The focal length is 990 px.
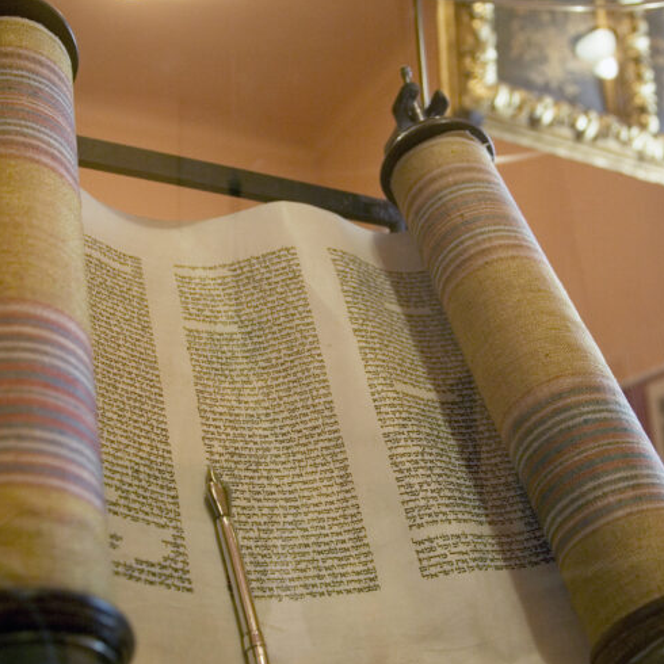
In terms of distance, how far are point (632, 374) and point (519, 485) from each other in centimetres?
58

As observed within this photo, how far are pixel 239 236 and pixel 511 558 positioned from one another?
0.32 m

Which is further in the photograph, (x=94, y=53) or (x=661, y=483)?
(x=94, y=53)

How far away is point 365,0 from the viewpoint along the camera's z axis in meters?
1.31

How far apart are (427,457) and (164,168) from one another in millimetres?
346

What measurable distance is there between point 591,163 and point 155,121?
70cm

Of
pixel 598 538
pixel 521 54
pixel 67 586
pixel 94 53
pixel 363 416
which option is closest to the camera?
pixel 67 586

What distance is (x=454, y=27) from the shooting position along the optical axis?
1473 mm

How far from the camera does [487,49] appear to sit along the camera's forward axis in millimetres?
1501

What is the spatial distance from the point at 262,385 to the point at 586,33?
3.86ft

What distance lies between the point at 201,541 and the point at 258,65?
0.89 m

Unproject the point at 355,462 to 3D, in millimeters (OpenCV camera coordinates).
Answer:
(15, 84, 638)

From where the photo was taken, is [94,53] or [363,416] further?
[94,53]

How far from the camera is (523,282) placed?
25.5 inches

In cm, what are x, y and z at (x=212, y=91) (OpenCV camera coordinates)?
(-15, -30, 125)

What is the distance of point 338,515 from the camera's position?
0.61m

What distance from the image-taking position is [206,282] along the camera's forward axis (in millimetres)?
726

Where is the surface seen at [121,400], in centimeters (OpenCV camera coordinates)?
(-12, 4, 59)

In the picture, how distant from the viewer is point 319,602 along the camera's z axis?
0.56m

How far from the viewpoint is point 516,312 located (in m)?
0.63

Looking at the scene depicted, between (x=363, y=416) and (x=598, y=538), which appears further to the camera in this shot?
(x=363, y=416)

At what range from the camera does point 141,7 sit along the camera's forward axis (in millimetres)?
1257

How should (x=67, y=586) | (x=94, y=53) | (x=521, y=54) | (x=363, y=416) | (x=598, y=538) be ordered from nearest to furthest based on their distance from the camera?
1. (x=67, y=586)
2. (x=598, y=538)
3. (x=363, y=416)
4. (x=94, y=53)
5. (x=521, y=54)
